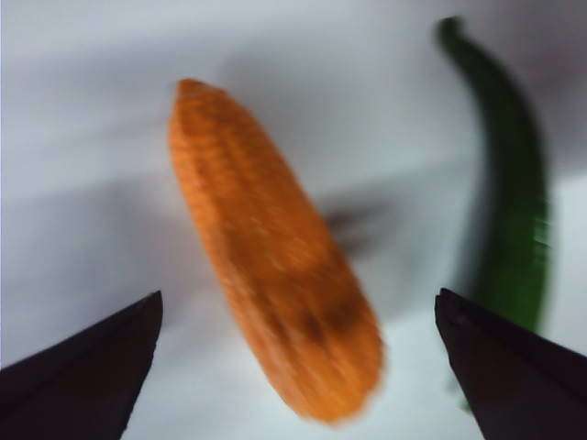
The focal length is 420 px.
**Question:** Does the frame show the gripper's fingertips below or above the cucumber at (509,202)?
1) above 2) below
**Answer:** 2

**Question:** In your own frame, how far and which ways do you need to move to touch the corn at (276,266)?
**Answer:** Left: 0.7 cm, up: 1.2 cm and forward: 0.2 cm.

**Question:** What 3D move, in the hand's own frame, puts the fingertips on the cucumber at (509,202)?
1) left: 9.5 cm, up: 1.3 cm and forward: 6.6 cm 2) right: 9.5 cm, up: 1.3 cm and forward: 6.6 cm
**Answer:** 2

